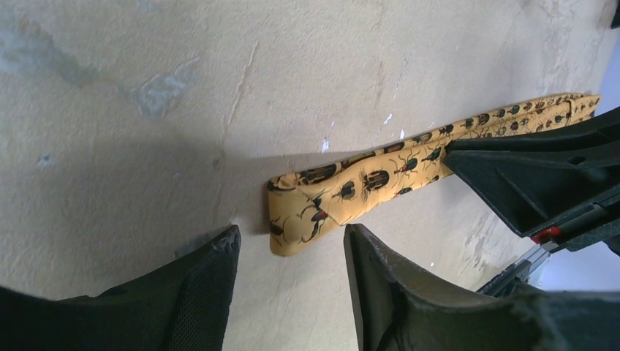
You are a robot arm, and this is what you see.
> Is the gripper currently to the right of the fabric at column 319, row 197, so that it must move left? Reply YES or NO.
NO.
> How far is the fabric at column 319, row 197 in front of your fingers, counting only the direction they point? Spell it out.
Two centimetres.
